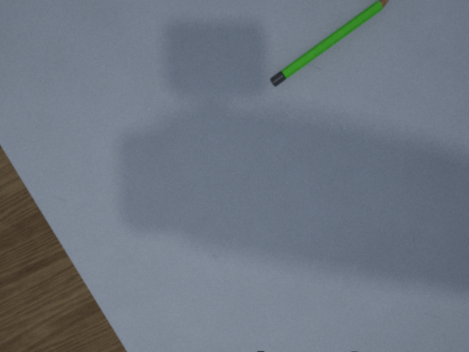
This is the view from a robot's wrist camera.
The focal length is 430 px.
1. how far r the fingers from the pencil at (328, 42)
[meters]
0.290
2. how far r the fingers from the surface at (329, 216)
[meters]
0.268
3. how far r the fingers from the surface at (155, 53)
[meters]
0.310
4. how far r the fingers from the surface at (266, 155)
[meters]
0.268
